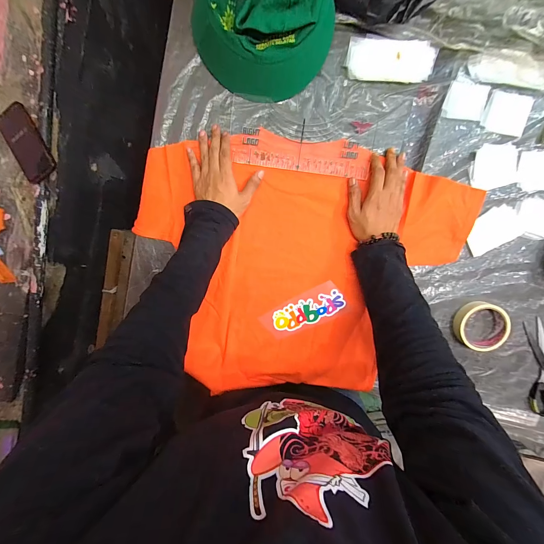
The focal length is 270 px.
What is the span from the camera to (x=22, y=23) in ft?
1.883

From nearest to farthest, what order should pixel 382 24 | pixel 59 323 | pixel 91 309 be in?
1. pixel 382 24
2. pixel 59 323
3. pixel 91 309

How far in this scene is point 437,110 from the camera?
0.473 metres

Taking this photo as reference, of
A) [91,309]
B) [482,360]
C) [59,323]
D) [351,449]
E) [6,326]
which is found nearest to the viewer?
[351,449]

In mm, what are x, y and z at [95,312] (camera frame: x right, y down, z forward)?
(-622, 141, 935)

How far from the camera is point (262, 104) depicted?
47.0cm

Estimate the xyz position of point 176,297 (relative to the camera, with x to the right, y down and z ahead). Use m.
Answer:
(-0.143, 0.038, 0.397)

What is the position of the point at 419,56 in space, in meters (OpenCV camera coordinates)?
(0.252, -0.368, 0.453)

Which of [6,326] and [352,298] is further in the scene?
[6,326]

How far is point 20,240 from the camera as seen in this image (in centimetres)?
64.8

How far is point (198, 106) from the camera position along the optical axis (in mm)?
482

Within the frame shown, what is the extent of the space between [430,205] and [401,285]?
0.185m

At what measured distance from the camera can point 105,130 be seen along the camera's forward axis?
775 mm

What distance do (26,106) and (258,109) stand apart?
0.541 meters

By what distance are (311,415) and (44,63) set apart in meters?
0.853

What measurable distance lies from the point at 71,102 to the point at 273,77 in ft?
1.762

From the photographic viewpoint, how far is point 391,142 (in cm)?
48.8

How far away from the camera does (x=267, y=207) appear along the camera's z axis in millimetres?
504

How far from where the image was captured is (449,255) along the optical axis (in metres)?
0.505

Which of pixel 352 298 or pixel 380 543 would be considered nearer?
pixel 380 543

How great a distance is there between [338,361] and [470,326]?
10.60 inches

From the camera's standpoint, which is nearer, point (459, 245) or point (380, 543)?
point (380, 543)

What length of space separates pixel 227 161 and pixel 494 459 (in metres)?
0.515
